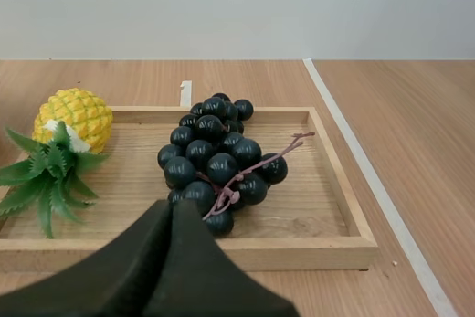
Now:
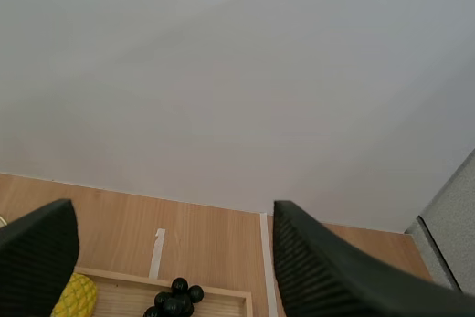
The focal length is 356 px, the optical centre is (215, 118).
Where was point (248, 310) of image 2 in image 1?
[314, 119]
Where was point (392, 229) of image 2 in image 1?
[468, 57]
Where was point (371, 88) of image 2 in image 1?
out of view
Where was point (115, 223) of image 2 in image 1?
[130, 82]
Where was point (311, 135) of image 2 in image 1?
out of view
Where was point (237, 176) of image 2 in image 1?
[267, 4]
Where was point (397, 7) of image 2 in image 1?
out of view
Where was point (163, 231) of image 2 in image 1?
[189, 82]
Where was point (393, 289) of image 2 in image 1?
on the gripper
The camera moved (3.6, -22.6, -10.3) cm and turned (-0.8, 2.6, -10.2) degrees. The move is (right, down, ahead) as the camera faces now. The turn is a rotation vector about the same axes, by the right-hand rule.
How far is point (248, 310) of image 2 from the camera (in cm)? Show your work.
Same point in image 1: (314, 119)
Lens distortion: small
With the camera's turn undone = (314, 119) rotated by (0.8, -2.6, 10.2) degrees = (296, 130)
Parallax in y = 130 - 310 = -180 px
Pixels from centre = 130 - 118 = 12 px
Depth = (focal length · move down - pixels from centre · move ahead) / parallax = (356 · (-22.6) - 12 · (-10.3)) / (-180) = (-8045.6 - (-123.6)) / (-180) = -7922 / (-180) = 44.0 cm
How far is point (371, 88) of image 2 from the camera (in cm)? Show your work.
Same point in image 1: out of view, so can't triangulate
Depth ≈ 44.6 cm
